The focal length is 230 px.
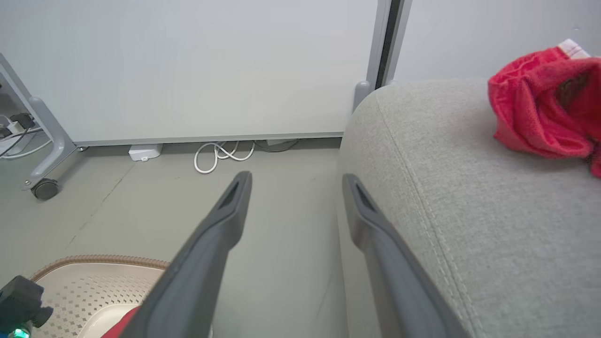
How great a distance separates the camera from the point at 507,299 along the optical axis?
12.1 cm

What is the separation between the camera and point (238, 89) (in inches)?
24.81

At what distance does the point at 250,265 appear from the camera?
1.629ft

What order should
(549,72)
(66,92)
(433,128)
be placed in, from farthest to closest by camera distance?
(66,92) > (433,128) > (549,72)

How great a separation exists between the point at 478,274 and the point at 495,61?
2.282 feet

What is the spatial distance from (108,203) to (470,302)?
81.9 centimetres

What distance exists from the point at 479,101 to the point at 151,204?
0.745 m

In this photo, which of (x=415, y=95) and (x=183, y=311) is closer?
(x=183, y=311)

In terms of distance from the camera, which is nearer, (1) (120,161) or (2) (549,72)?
(2) (549,72)

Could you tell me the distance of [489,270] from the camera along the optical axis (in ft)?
0.439

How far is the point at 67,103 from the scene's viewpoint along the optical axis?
0.645 meters

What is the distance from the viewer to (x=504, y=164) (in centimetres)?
18.3

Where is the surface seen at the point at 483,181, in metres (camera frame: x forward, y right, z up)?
(0.176, 0.146, -0.011)

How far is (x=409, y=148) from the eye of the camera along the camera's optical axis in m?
0.235

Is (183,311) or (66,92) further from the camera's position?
(66,92)

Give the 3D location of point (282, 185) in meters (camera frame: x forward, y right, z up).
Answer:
(0.672, -0.047, -0.053)

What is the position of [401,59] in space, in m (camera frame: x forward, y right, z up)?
(0.583, 0.266, 0.279)

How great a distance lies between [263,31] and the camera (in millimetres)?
536

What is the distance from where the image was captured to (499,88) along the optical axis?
17.1 centimetres

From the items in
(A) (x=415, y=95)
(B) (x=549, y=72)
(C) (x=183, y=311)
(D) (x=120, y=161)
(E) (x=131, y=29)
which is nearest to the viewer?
(C) (x=183, y=311)

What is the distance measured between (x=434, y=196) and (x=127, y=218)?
0.707m

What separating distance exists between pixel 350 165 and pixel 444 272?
7.99 inches

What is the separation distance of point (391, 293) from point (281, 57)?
608 millimetres
